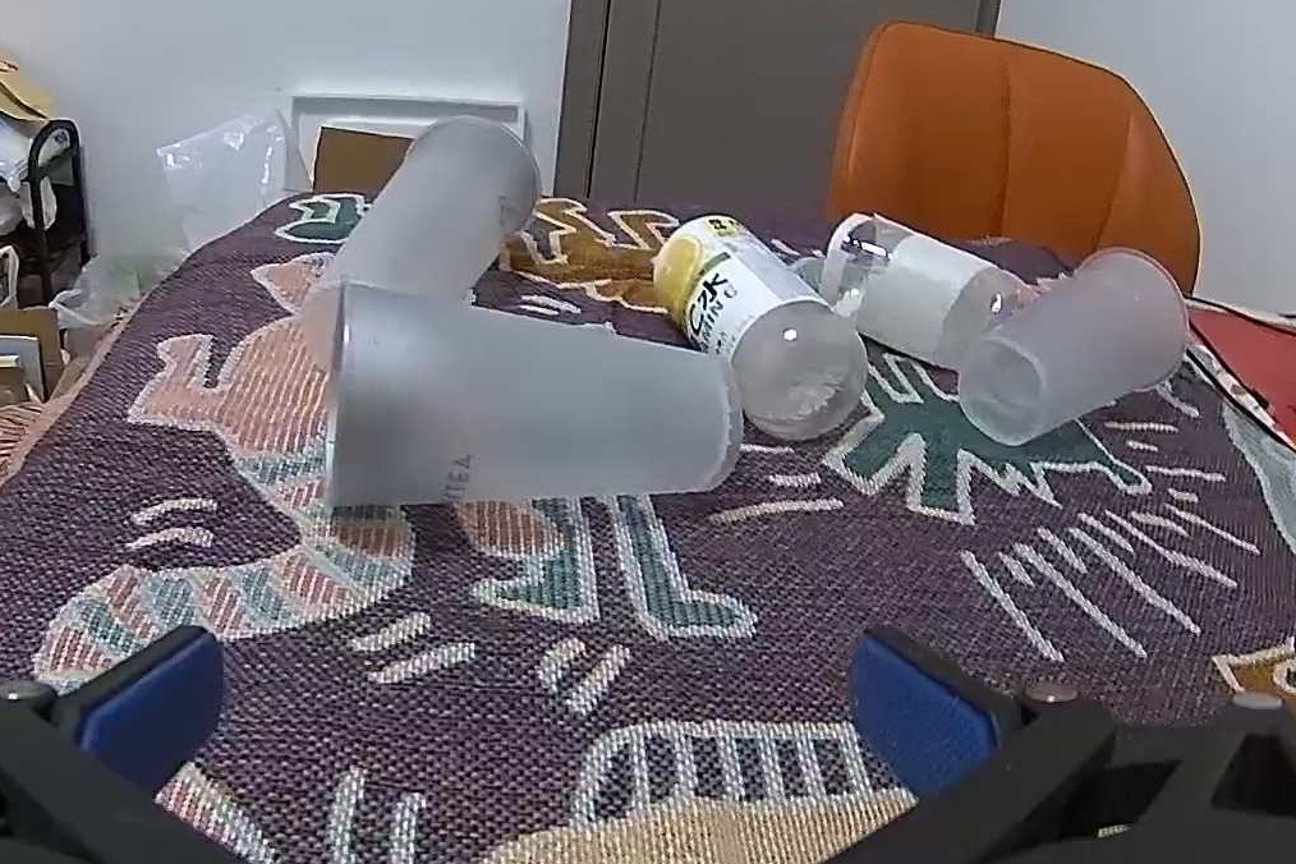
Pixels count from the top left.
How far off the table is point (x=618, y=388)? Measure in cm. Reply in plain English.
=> It's 5.0cm up.
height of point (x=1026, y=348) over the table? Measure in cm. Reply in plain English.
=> Its height is 5.1cm.
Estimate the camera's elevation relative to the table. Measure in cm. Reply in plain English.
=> It's 21.3cm up.
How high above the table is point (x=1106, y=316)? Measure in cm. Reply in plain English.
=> Its height is 6.0cm.
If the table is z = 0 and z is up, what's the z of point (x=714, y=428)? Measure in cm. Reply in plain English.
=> Its height is 3.6cm.
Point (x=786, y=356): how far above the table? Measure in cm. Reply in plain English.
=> It's 4.2cm up.
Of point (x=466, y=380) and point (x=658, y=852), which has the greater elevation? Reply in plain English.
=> It's point (x=466, y=380).
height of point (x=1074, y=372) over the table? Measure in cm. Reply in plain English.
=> It's 4.0cm up.
